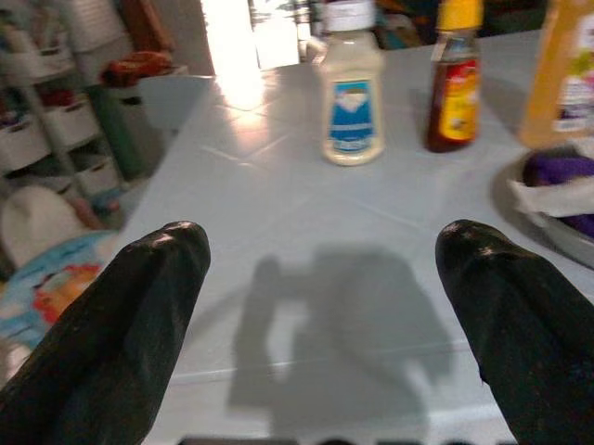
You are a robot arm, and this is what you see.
The distance between the lens and the spot at (567, 173) is 26 cm.
The direct distance between the spot at (248, 336) and the mayonnaise bottle at (354, 93) works out to 22 cm.
Seen from the camera, the mayonnaise bottle at (354, 93) lies at a depth of 33 cm.
Relative to the camera, the spot at (379, 157) sits at a depth of 38 cm.
The segment joining the spot at (396, 212) and the spot at (567, 173) has a length of 12 cm.
The camera's distance to the spot at (501, 305) comes out to 7 cm.
Of the spot at (499, 320) and the spot at (473, 207), the one in front from the camera's view is the spot at (499, 320).
Measured in 3D, the distance from the spot at (501, 305) to the spot at (473, 207) is 24 cm.
